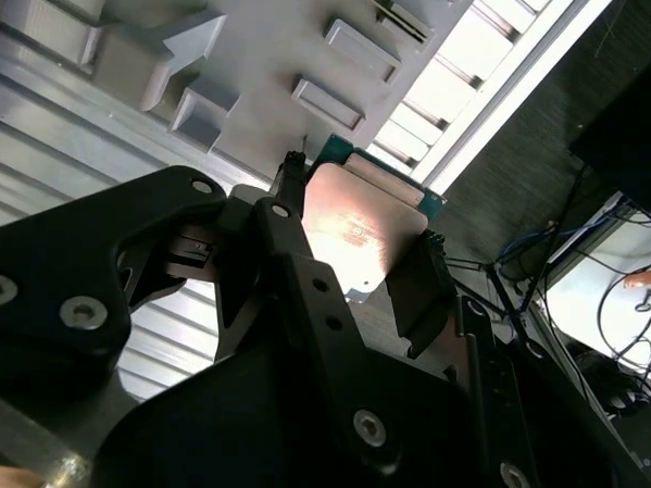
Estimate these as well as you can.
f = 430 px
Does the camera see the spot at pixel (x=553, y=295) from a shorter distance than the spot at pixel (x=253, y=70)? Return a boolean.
False
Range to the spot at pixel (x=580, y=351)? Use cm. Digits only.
158.0
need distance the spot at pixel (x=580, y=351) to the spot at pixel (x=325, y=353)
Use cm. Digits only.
182.0
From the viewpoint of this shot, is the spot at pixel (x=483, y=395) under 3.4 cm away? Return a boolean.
False
